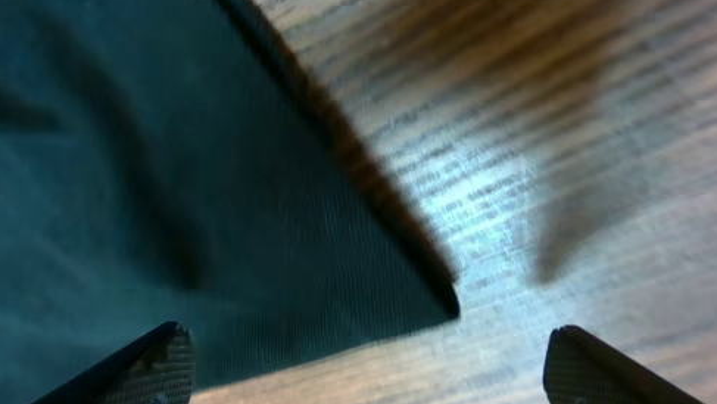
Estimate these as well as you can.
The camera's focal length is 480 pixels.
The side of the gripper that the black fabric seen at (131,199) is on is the left.
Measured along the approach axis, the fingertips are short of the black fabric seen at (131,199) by 20 millimetres.
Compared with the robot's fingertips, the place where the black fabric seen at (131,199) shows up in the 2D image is higher.
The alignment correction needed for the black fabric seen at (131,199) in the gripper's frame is 52 millimetres to the left and 23 millimetres up.
